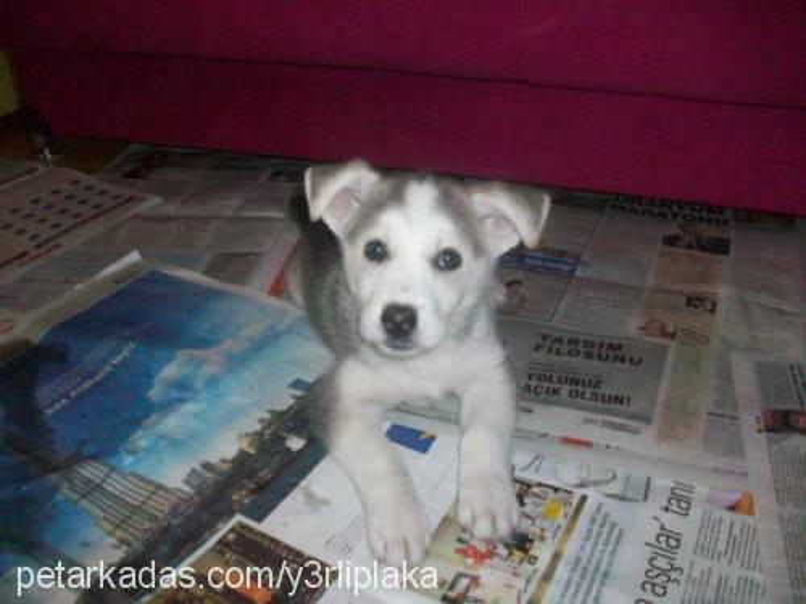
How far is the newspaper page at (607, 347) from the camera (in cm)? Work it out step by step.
Opposite edges: (623, 213), (623, 457)
Actual size: about 21.6 cm
Size in the image = 457 - 213 = 244 px
Focal length: about 820 px
Distance = focal length * actual size / size in the image = 820 * 21.6 / 244 = 72.6 cm
